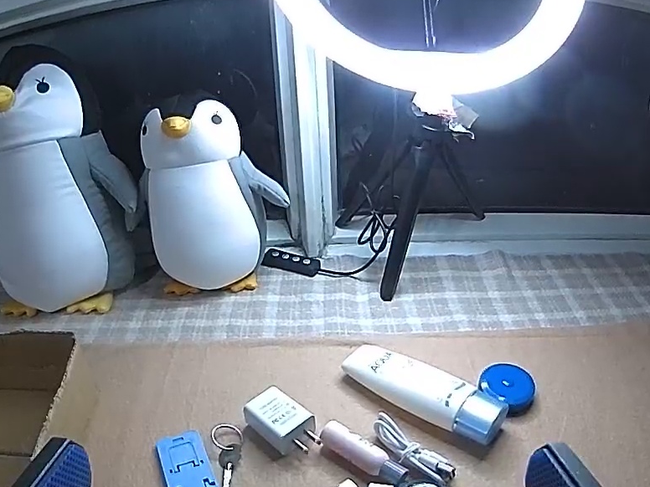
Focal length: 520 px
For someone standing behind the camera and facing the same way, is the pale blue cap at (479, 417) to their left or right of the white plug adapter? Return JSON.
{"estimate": "right"}
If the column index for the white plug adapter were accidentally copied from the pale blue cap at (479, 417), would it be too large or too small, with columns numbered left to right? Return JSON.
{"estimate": "too large"}
